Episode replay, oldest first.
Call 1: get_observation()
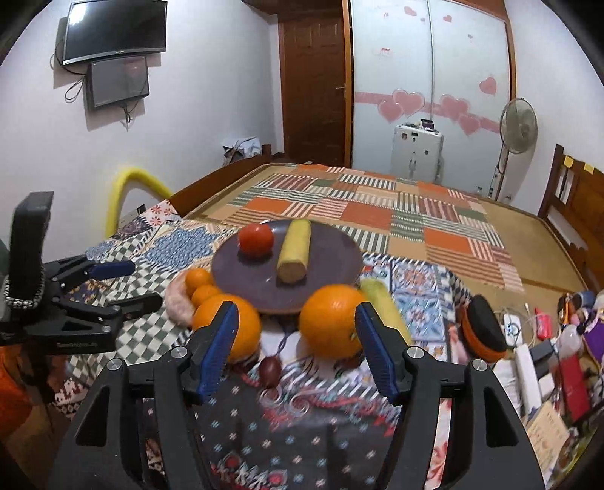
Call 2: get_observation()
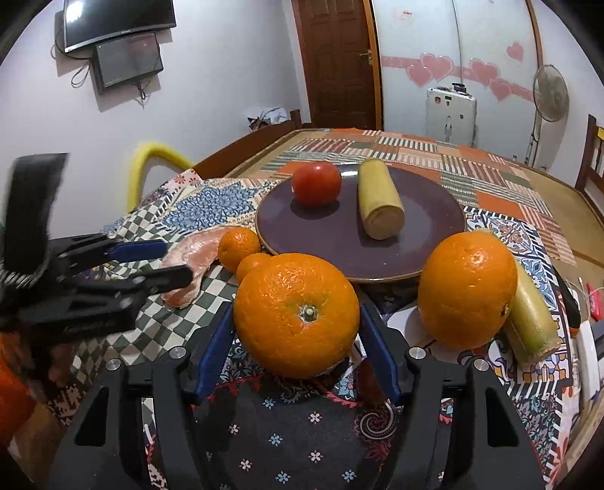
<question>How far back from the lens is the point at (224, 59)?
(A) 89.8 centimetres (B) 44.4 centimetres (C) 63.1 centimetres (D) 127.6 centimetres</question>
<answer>D</answer>
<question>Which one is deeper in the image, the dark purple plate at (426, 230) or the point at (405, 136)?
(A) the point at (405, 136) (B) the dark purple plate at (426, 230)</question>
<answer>A</answer>
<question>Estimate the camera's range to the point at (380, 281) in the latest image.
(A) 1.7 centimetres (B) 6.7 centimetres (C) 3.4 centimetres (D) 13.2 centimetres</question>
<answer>D</answer>
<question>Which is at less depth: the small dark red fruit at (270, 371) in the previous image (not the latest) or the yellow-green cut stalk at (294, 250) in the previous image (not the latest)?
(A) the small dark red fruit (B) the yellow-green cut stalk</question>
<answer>A</answer>
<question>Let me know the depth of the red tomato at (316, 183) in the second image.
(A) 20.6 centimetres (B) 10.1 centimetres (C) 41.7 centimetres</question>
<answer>A</answer>
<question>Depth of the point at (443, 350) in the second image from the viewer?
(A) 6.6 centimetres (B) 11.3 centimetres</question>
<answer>B</answer>
